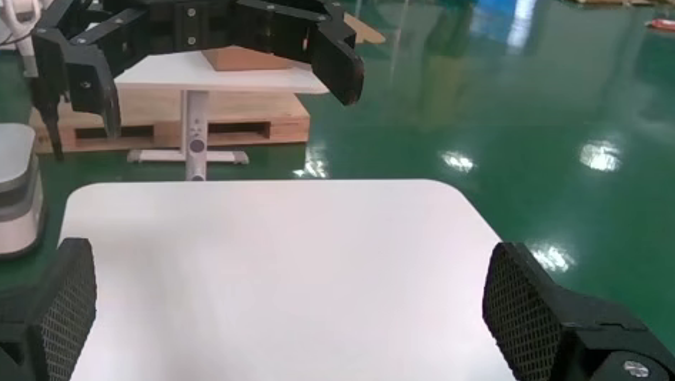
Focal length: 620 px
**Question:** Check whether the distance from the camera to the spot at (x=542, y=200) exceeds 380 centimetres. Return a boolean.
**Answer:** False

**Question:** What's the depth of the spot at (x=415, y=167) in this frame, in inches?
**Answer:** Looks like 105.0 inches.

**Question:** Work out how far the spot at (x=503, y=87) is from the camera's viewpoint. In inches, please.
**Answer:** I'd say 137.1 inches.

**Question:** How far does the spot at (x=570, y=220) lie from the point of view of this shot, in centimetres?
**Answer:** About 241.6 centimetres from the camera.

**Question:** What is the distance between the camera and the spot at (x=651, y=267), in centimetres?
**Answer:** 222.0 centimetres or so.

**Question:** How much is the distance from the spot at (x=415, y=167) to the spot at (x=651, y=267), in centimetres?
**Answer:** Roughly 92.2 centimetres in a straight line.

